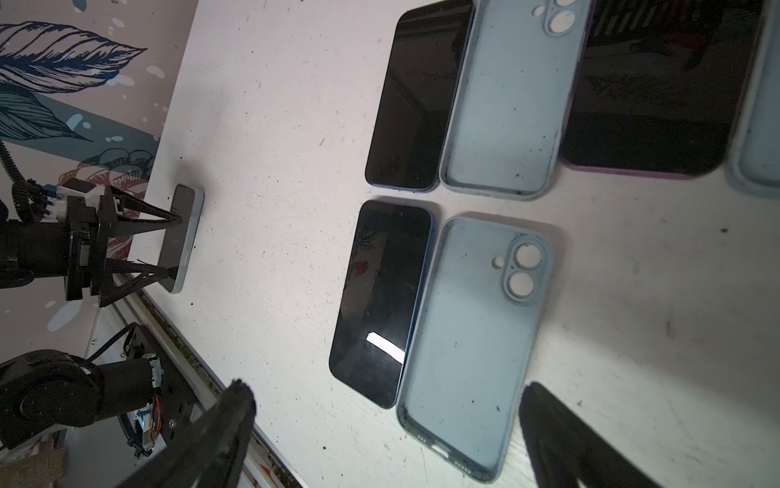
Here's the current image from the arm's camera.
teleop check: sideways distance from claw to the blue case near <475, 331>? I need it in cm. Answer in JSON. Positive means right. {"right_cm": 6.1}
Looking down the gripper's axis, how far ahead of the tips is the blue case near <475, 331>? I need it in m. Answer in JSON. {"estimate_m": 0.079}
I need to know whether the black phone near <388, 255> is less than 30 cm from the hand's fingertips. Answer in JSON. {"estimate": true}
